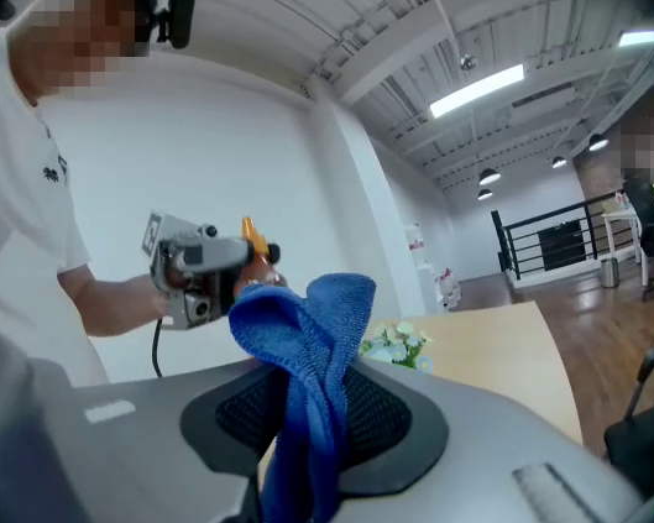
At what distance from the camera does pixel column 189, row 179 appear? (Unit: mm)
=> About 723 millimetres.
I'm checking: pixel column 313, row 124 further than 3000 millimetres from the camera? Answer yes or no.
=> no
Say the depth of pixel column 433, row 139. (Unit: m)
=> Estimated at 2.59 metres.
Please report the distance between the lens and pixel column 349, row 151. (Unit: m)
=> Its depth is about 1.31 metres.
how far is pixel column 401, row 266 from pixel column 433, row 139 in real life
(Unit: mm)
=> ~2706 millimetres
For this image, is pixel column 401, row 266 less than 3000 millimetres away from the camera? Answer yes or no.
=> yes
